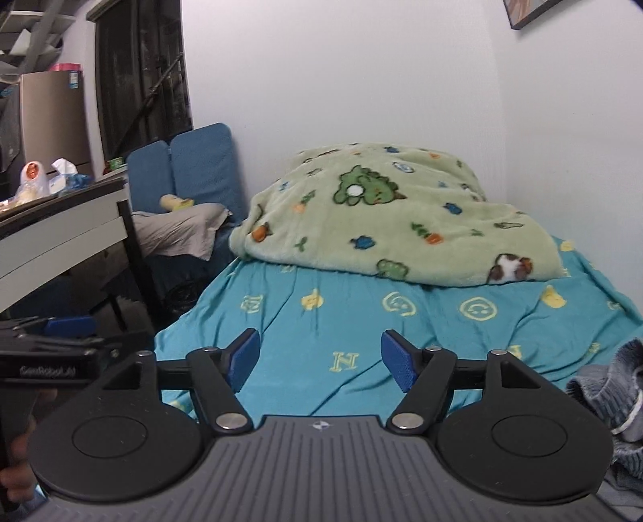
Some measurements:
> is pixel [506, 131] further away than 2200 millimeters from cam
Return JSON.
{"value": false}
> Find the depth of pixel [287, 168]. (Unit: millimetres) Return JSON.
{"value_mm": 1297}
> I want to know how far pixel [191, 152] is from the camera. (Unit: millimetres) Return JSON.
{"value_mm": 1263}
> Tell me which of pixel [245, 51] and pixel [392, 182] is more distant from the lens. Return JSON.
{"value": "pixel [245, 51]"}
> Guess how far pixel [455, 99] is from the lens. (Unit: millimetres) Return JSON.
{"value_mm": 1043}
